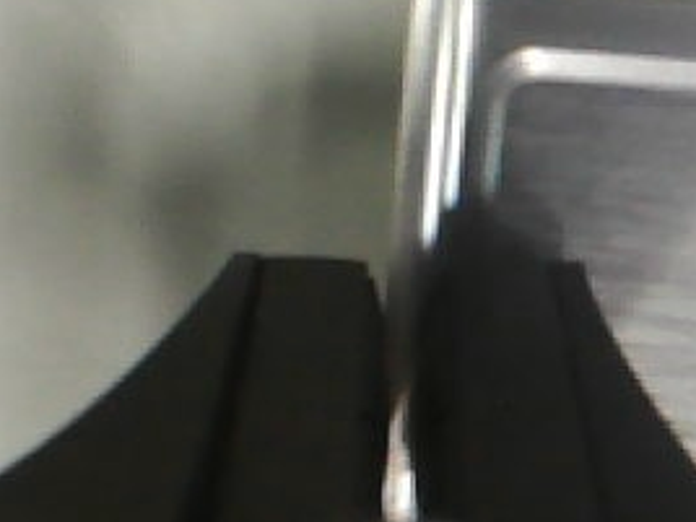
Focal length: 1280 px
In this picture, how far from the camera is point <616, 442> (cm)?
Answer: 8.9 cm
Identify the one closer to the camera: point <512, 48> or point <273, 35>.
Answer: point <512, 48>
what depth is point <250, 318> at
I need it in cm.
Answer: 10.4 cm
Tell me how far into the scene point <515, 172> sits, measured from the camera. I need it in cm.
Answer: 12.5 cm
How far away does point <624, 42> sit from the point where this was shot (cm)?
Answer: 12.1 cm
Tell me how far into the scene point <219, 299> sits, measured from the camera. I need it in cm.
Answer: 10.7 cm
